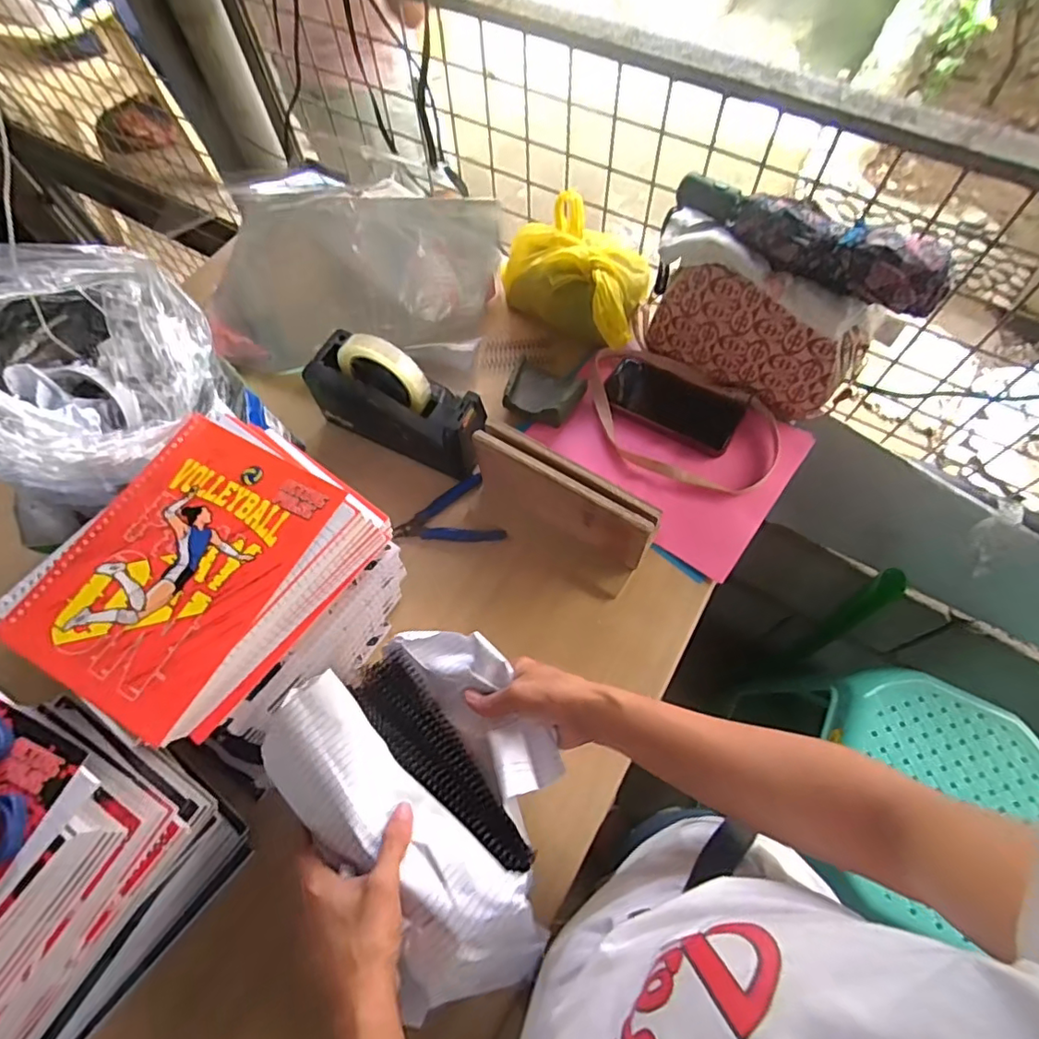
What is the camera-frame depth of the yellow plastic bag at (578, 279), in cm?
71.0
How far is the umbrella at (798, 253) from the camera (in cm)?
55.6
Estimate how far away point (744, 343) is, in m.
0.613
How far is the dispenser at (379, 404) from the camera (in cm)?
62.8
